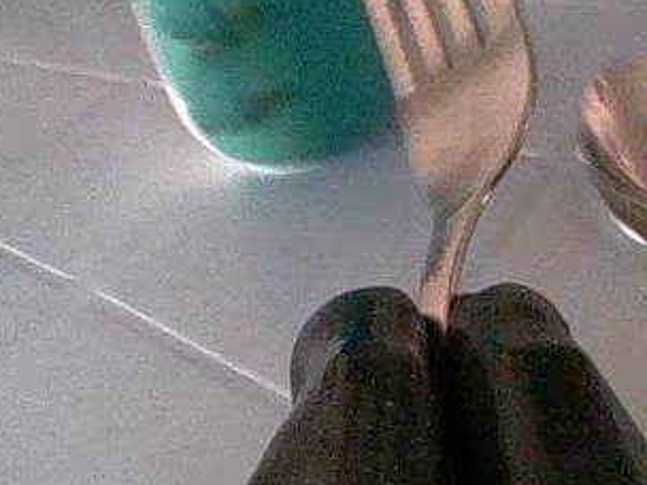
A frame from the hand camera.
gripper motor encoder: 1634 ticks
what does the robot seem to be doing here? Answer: picking up or moving a fork
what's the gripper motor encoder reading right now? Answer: 1634 ticks
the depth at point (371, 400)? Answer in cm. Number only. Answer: 7.2
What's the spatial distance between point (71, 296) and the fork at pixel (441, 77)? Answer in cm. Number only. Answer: 14.1
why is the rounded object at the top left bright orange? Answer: it's not orange, it's a teal green color.
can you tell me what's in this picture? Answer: a dark two-fingered gripper is holding a metal fork over a grey tiled-looking surface, with a teal object at the top and part of a shiny metal object at the right edge.
